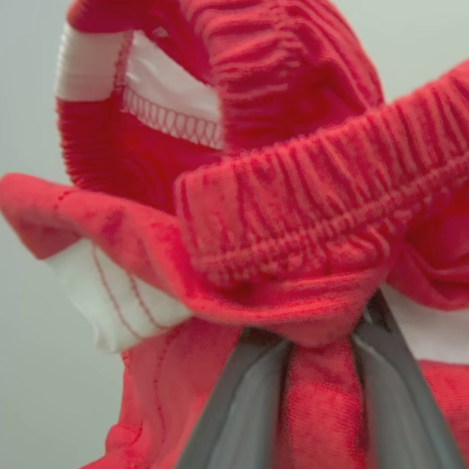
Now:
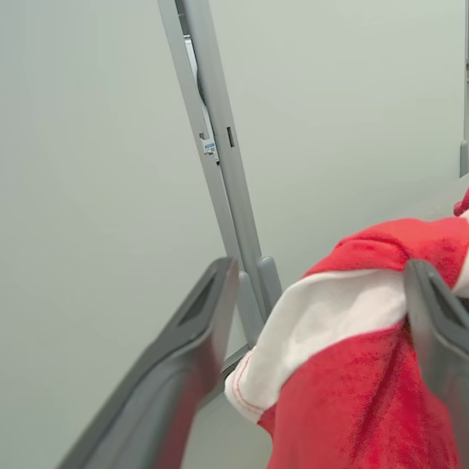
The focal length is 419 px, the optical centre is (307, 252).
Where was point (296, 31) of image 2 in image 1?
hidden
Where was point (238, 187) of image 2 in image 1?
hidden
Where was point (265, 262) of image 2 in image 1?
hidden
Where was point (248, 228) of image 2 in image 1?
hidden
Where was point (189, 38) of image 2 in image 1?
hidden
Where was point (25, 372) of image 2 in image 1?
[81, 380]
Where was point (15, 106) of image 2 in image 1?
hidden
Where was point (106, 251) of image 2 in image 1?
hidden
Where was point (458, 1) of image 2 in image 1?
out of view
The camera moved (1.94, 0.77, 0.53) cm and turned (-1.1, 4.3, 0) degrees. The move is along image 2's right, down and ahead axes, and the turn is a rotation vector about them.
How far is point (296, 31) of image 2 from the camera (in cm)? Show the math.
In image 1: hidden, so can't triangulate
Depth ≈ 77.7 cm
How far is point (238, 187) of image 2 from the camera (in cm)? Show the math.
In image 1: hidden, so can't triangulate
Depth ≈ 75.7 cm
